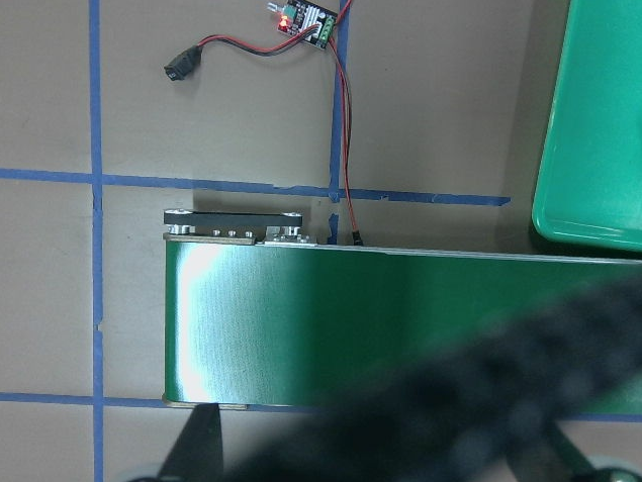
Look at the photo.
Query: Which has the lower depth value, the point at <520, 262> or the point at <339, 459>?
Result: point at <339, 459>
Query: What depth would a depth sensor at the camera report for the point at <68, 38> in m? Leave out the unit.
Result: 0.454
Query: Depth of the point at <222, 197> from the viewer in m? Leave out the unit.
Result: 0.480
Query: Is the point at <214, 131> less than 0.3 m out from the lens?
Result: No.
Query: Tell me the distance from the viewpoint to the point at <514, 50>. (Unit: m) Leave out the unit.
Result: 0.469
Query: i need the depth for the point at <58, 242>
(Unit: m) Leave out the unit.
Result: 0.481
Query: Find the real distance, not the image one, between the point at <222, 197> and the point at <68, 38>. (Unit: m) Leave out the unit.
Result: 0.210
